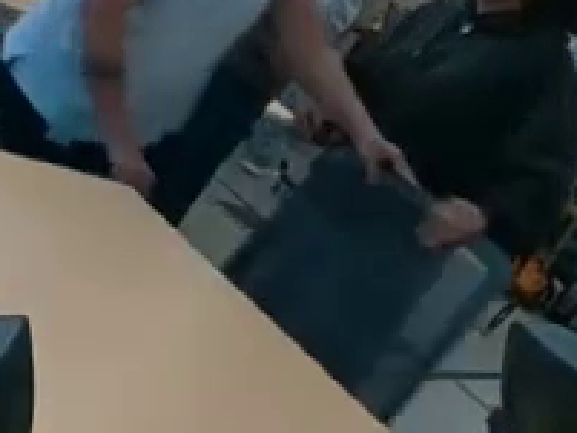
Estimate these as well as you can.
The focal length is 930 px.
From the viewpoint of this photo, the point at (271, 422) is 3.5 ft away.
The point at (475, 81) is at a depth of 6.0 ft.
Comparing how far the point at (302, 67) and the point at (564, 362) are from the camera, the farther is the point at (302, 67).
